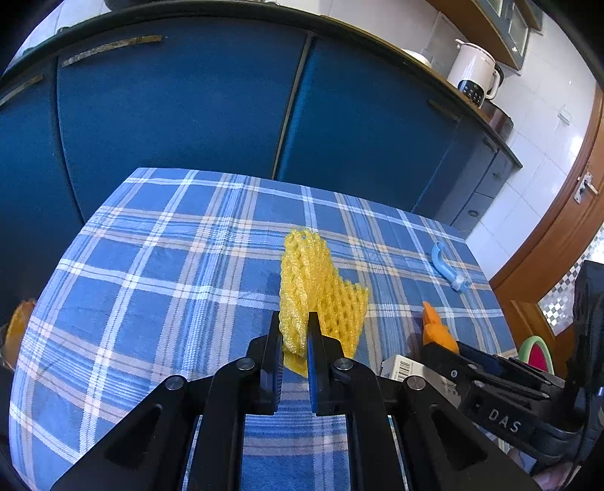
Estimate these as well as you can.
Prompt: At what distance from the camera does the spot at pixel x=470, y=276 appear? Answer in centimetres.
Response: 27.4 centimetres.

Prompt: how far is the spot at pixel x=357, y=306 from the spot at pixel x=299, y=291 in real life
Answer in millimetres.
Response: 58 millimetres.

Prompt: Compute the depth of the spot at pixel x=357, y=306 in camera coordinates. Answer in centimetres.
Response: 15.2 centimetres.

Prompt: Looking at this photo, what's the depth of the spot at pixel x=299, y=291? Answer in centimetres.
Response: 11.3 centimetres.

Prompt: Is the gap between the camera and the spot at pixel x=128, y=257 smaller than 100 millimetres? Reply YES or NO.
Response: NO.

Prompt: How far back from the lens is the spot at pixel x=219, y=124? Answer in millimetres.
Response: 293 millimetres.

